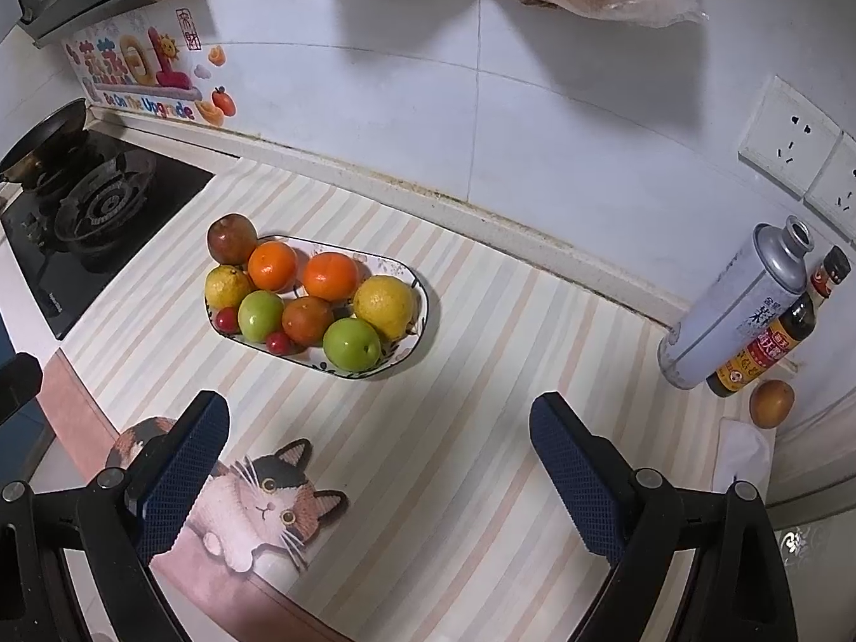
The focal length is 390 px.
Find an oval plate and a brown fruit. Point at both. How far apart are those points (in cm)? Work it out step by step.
Oval plate: pixel (315, 354), depth: about 42.3 cm
Brown fruit: pixel (308, 317), depth: about 40.0 cm
Gap in the image plane: about 4.3 cm
Depth gap = 42.3 - 40.0 = 2.3 cm
Total distance = sqrt(gap in the image plane^2 + depth gap^2) = sqrt(4.3^2 + 2.3^2) = 4.9 cm
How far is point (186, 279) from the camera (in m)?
0.52
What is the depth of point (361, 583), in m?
0.29
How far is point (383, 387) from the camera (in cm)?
40.9
